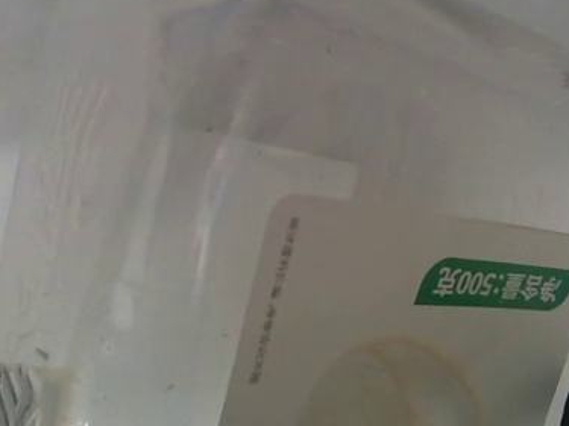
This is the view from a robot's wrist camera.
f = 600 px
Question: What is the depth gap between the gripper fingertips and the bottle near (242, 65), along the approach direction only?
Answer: 55 millimeters

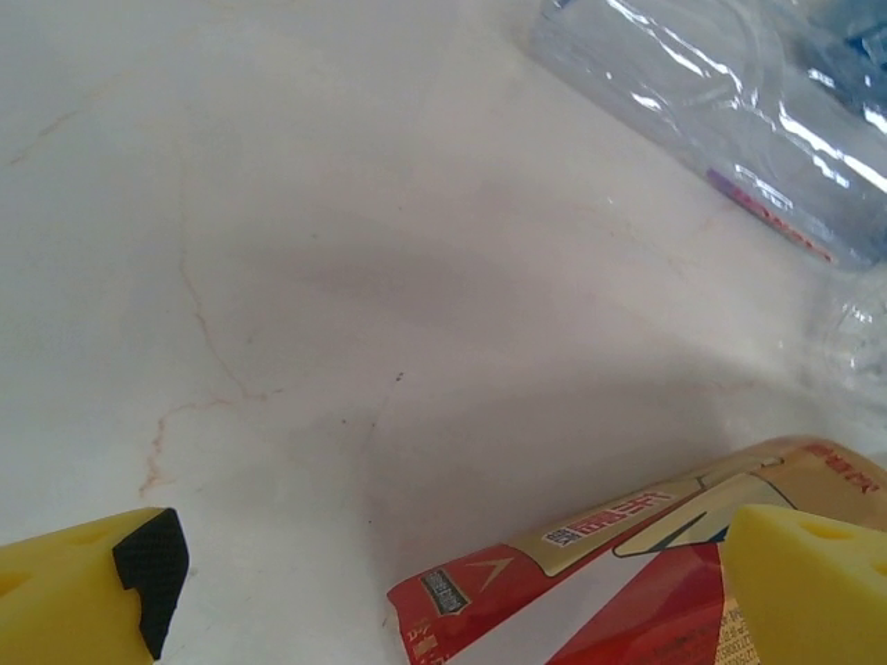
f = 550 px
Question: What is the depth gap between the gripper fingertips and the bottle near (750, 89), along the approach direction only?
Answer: 186 millimeters

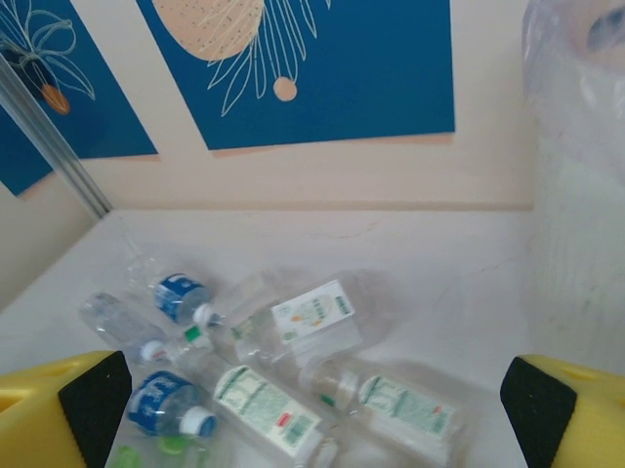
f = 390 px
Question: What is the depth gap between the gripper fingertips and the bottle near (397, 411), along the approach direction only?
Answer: 153 millimeters

